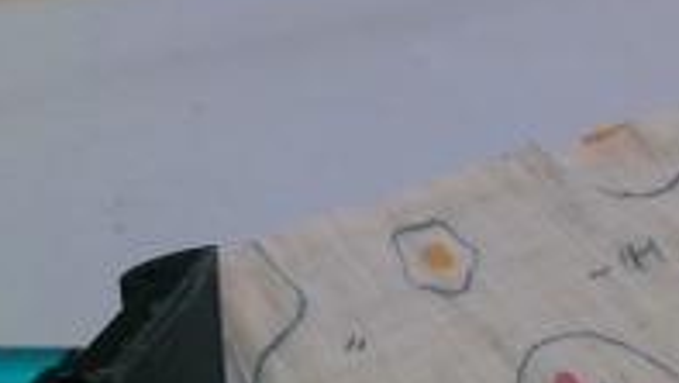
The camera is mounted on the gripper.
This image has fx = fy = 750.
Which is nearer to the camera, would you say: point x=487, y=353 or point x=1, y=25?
Point x=487, y=353.
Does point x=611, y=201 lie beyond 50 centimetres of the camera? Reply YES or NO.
NO.
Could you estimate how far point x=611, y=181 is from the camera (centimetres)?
Approx. 26.9 centimetres.
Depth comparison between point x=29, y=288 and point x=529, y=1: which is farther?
Point x=529, y=1.
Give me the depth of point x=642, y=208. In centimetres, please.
Approx. 25.9 centimetres.
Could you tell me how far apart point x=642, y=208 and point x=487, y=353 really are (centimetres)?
Approx. 9.4 centimetres.
